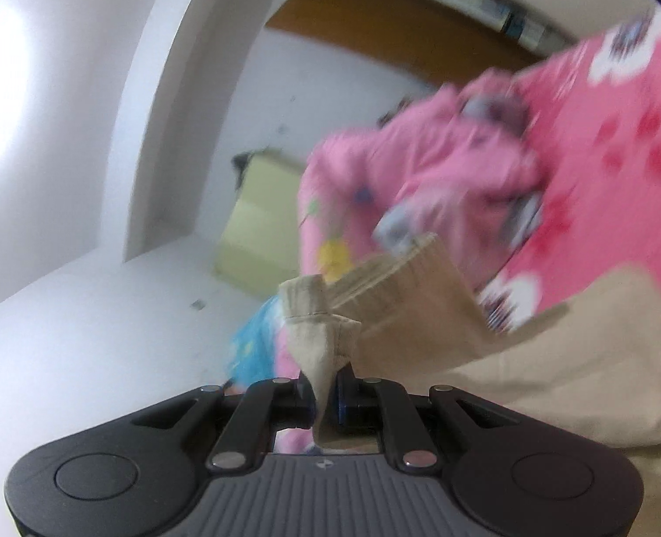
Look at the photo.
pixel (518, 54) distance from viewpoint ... 182.8 cm
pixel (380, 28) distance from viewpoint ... 190.5 cm
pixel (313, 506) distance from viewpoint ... 4.2 cm
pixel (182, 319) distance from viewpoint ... 213.8 cm
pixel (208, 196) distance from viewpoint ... 294.5 cm
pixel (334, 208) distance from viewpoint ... 73.5 cm
